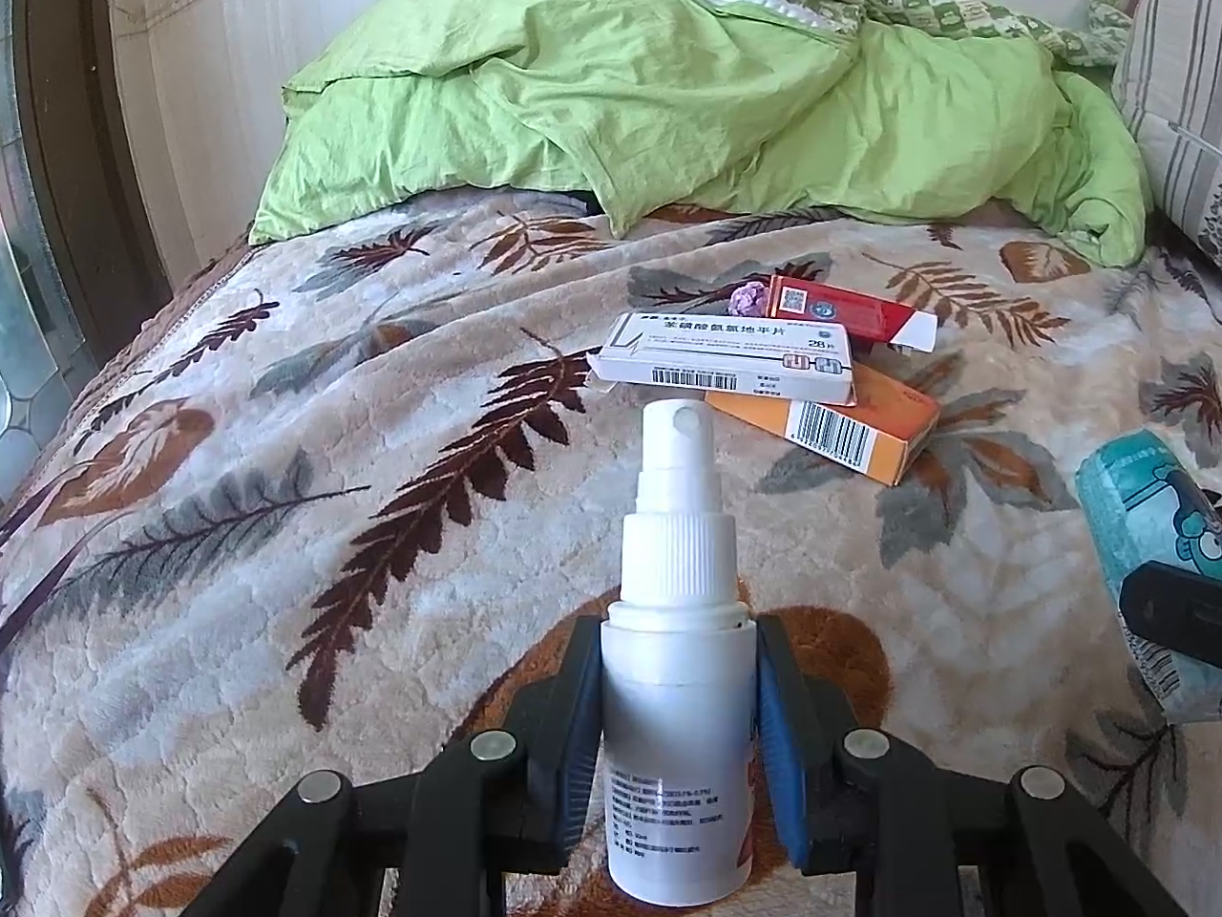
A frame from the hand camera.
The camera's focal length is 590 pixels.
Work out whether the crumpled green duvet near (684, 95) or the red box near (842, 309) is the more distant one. Probably the crumpled green duvet.
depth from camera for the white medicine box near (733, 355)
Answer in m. 0.249 m.
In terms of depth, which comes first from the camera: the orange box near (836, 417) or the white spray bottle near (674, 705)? the white spray bottle
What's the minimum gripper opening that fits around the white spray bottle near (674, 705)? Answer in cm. I'd say 2.7 cm.
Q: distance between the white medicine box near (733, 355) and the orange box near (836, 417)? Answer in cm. My estimate is 5.2 cm.
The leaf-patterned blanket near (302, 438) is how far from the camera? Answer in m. Its depth is about 0.248 m.
